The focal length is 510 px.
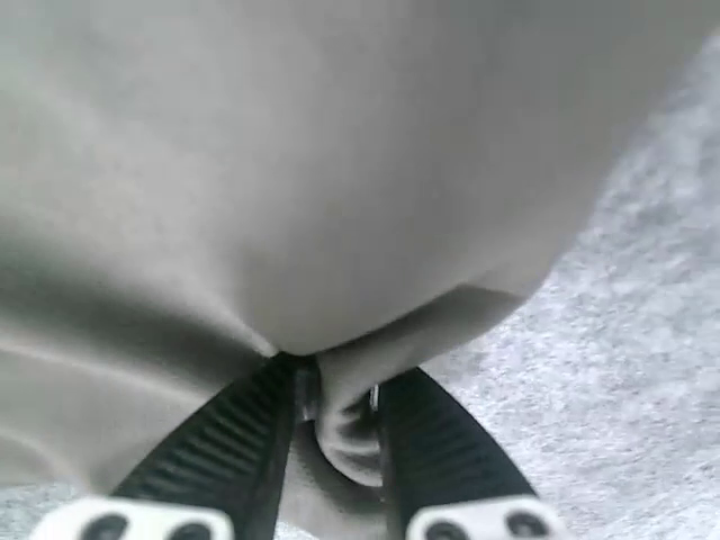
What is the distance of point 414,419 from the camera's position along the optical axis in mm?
103

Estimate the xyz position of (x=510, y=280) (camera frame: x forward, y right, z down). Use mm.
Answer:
(111, 31, 2)

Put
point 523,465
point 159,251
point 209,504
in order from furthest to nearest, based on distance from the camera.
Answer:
point 523,465 → point 159,251 → point 209,504

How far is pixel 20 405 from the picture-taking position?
0.134 metres

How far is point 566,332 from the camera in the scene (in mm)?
130

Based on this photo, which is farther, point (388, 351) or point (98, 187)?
point (388, 351)

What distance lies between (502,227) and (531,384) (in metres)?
0.065

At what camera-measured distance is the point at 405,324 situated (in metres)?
0.120

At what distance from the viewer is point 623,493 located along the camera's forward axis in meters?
0.203

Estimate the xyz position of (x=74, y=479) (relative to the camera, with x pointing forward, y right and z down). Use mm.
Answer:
(153, -89, 63)

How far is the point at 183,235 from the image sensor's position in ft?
0.335

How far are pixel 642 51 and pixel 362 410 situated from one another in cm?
9.0

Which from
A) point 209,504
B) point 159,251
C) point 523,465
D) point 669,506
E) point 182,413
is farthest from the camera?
point 669,506

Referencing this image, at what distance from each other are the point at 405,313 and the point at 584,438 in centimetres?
9.3

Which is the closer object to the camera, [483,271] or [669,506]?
[483,271]

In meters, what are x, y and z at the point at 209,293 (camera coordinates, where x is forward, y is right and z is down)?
(0.113, -0.036, 0.005)

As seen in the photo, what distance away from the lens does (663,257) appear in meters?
0.112

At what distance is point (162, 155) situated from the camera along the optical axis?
0.090 meters

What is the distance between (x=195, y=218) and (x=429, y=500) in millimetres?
67

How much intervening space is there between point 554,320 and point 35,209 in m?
0.116

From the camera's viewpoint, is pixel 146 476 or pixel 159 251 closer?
pixel 146 476

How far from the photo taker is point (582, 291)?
4.72 inches

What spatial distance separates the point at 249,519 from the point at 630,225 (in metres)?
0.091
